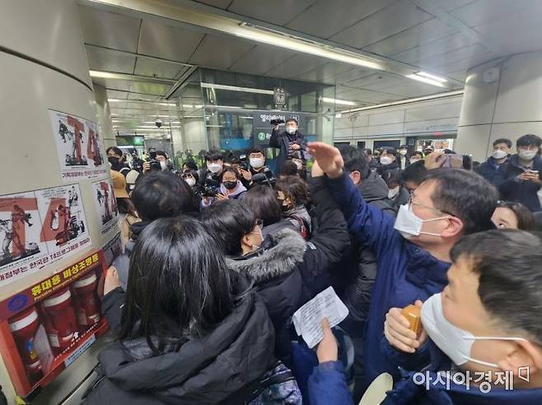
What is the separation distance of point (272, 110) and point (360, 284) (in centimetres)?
666

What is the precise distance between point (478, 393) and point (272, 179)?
311 centimetres

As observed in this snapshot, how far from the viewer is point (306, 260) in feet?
3.92

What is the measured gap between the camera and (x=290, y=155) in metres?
4.09

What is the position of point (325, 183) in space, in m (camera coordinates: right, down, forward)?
(0.32, -0.11, 1.42)

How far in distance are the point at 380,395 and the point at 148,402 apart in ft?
2.72

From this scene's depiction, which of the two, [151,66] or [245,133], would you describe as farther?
[245,133]

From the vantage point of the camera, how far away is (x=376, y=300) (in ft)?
4.18

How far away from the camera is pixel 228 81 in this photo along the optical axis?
6.55 meters

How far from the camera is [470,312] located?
67 cm

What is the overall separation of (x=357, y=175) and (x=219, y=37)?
12.7 ft

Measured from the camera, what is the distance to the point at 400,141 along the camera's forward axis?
1194 centimetres

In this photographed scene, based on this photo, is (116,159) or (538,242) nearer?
(538,242)

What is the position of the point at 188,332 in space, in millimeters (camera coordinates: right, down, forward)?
(-248, 391, 727)

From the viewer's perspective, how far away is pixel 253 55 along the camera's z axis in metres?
5.29

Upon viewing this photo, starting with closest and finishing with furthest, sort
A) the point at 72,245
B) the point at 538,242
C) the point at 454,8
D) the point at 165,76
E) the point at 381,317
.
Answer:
the point at 538,242, the point at 72,245, the point at 381,317, the point at 454,8, the point at 165,76

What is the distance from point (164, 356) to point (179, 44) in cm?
536

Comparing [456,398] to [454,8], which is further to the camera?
[454,8]

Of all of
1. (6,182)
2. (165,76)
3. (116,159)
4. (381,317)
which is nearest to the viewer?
(6,182)

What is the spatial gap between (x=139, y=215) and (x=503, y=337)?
1.66m

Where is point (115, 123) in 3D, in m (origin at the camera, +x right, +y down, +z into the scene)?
(-9.96, -5.10, 15.55)

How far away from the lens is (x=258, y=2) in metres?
3.28

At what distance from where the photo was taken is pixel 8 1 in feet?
2.73
